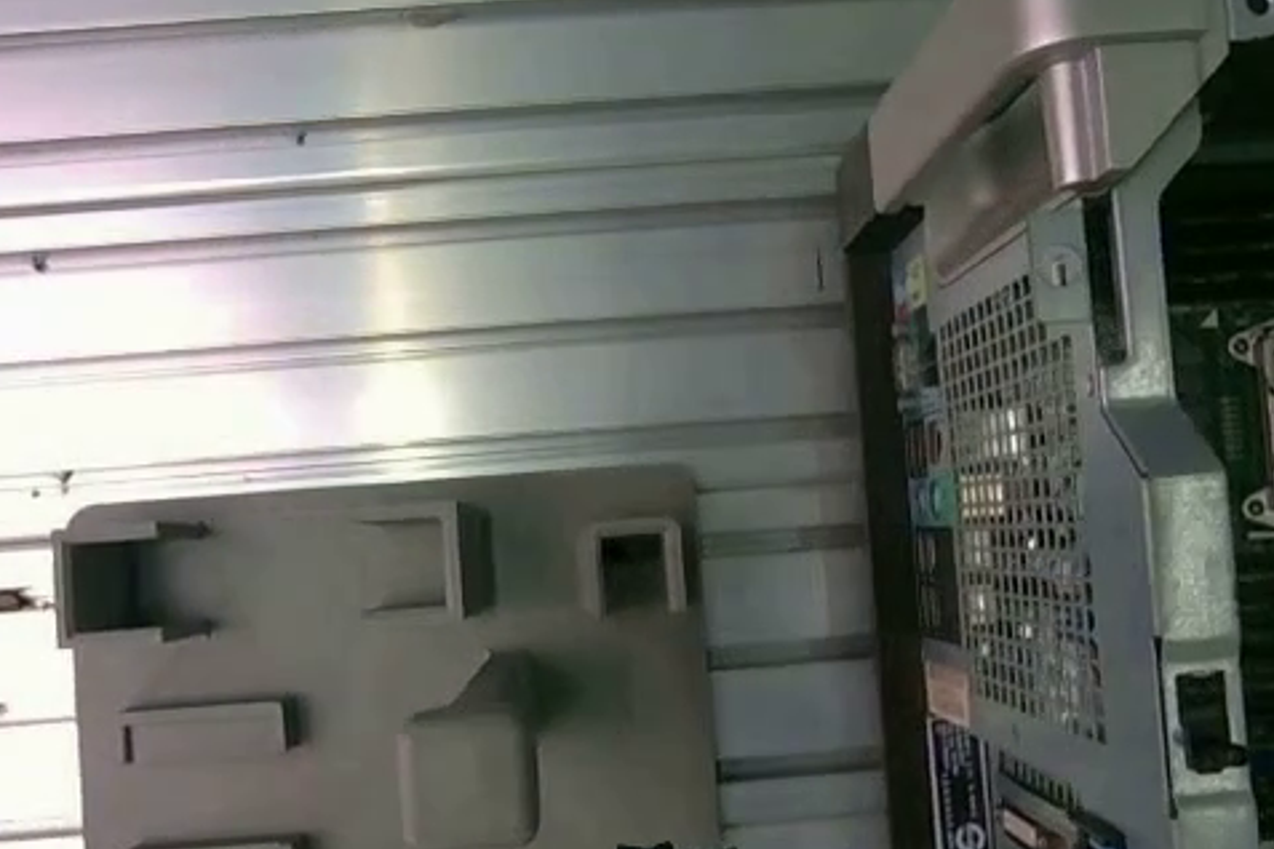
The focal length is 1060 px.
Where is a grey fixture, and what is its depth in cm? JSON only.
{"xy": [287, 639], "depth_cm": 36.2}
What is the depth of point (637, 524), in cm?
33.0
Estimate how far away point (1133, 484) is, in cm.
21.1
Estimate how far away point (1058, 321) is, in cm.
22.5
